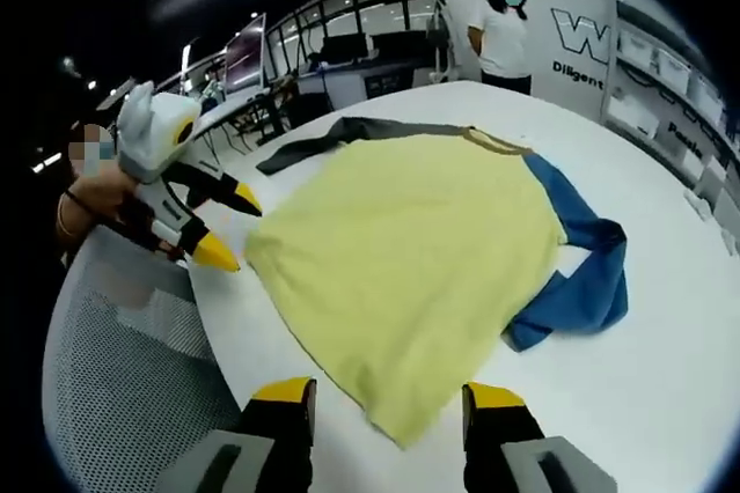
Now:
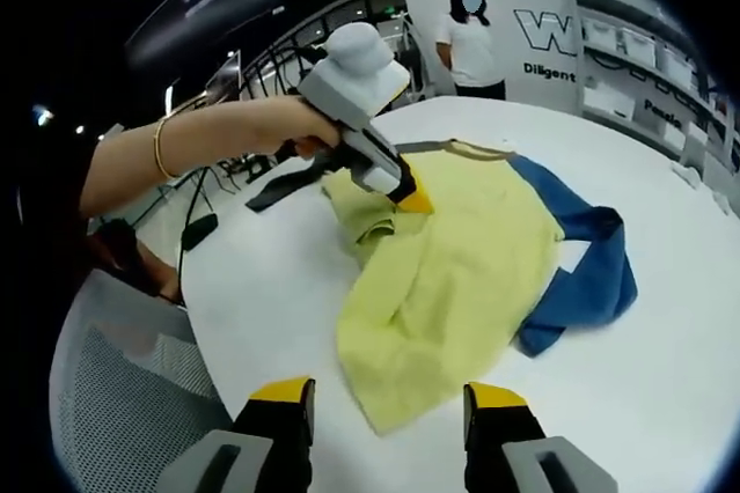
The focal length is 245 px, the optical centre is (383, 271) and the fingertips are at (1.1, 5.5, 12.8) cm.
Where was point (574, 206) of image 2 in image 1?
[582, 214]
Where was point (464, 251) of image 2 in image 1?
[469, 242]
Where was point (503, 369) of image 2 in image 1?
[494, 362]
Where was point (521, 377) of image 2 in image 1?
[510, 372]
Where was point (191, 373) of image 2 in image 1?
[188, 330]
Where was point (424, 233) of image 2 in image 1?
[432, 218]
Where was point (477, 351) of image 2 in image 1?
[470, 340]
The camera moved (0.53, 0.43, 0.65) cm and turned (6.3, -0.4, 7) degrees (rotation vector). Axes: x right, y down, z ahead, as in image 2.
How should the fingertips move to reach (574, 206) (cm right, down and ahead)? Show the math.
Match in image 1: (582, 214)
Lens distortion: too large to triangulate
Depth ≈ 21.9 cm
Right of the camera ≈ 22.7 cm
Down from the camera ≈ -7.8 cm
Offset = (right, down, depth) − fingertips = (22.7, -7.8, 21.9) − (1.1, 5.5, 12.8) = (21.6, -13.3, 9.1) cm
Between the fingers? no
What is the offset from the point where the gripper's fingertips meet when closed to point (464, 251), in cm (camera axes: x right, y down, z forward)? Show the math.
Match in image 1: (469, 242)
Lens distortion: small
Without the rotation = (469, 242) rotated by (-6.3, 0.4, -7) degrees = (468, 259)
Shift in y = 259 − 251 = 8 px, too small to triangulate
Depth ≈ 21.9 cm
Right of the camera ≈ 7.5 cm
Down from the camera ≈ -1.9 cm
Offset = (right, down, depth) − fingertips = (7.5, -1.9, 21.9) − (1.1, 5.5, 12.8) = (6.4, -7.4, 9.1) cm
Between the fingers? no
